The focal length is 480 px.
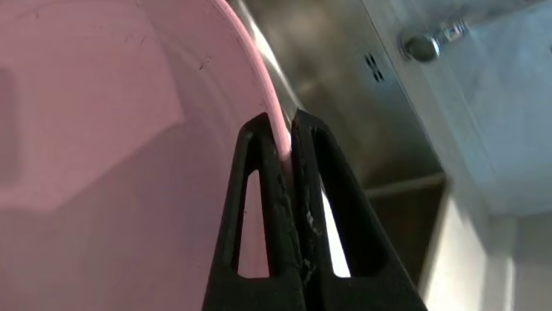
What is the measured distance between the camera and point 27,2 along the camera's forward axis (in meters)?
0.165

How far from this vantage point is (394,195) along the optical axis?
0.841 metres

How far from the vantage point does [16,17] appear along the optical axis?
16.7 cm

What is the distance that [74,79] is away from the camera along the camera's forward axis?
166 millimetres

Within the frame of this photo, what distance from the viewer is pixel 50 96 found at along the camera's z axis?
168 mm
